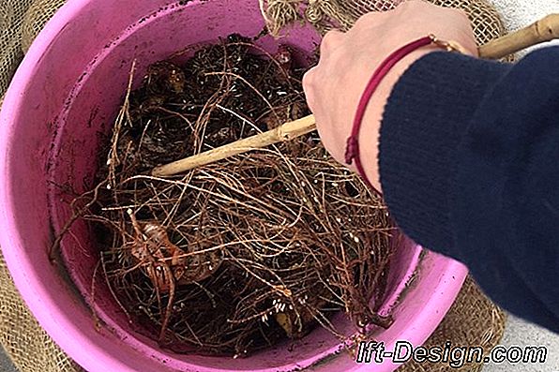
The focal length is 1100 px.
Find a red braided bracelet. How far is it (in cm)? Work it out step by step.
Position in the image: (373, 87)
Opposite edges: (345, 162), (430, 35)
Size in the image = √((430 - 345)² + (162 - 35)²) = 153 px
Actual size ≈ 7.1 cm
Distance = focal length · actual size / size in the image = 1100 · 7.1 / 153 = 51.0 cm
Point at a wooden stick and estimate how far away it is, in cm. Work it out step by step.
Position in the image: (240, 147)
Opposite edges: (152, 173), (313, 123)
Size in the image = √((313 - 152)² + (173 - 123)²) = 169 px
Actual size ≈ 10.3 cm
Distance = focal length · actual size / size in the image = 1100 · 10.3 / 169 = 67.0 cm
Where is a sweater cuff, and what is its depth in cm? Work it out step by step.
Position in the image: (430, 141)
Opposite edges: (409, 236), (448, 52)
Size in the image = √((448 - 409)² + (236 - 52)²) = 188 px
Actual size ≈ 8.3 cm
Distance = focal length · actual size / size in the image = 1100 · 8.3 / 188 = 48.6 cm
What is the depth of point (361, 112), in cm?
51.8
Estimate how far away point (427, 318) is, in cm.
61.4
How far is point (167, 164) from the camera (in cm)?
75.2
